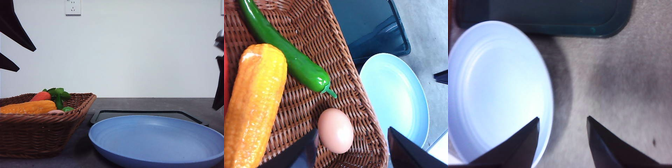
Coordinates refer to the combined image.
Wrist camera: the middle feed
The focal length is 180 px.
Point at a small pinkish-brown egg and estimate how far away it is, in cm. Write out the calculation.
Position in the image: (336, 130)
Endpoints: (336, 108), (336, 153)
Size in the image = 153 - 108 = 45 px
True size ≈ 5.6 cm
Depth = focal length · true size / size in the image = 180 · 5.6 / 45 = 22.4 cm
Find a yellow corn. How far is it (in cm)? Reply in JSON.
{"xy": [253, 109], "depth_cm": 16.8}
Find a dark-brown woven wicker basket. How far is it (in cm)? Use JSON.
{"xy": [358, 104], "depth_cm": 24.8}
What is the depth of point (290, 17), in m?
0.270
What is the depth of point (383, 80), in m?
0.376
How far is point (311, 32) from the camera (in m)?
0.260
